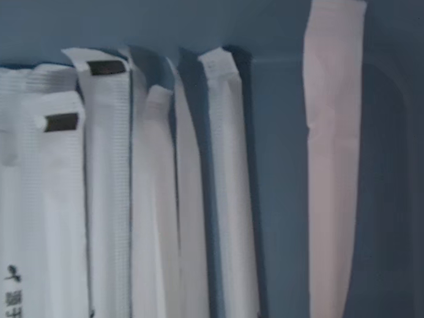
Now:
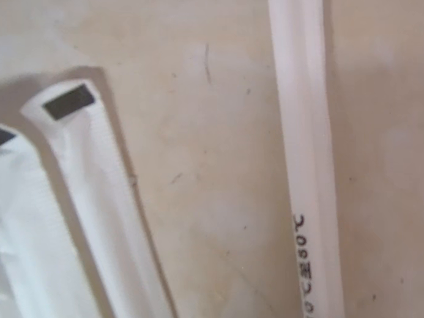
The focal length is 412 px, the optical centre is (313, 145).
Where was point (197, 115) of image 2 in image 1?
out of view
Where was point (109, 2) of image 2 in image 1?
out of view
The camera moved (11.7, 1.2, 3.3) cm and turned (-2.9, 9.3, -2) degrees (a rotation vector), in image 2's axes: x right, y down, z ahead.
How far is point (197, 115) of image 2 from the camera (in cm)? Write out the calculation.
Same point in image 1: out of view, so can't triangulate
Depth by eye ≈ 10.0 cm
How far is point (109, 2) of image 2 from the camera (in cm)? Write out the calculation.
Same point in image 1: out of view, so can't triangulate
Depth by eye ≈ 9.7 cm
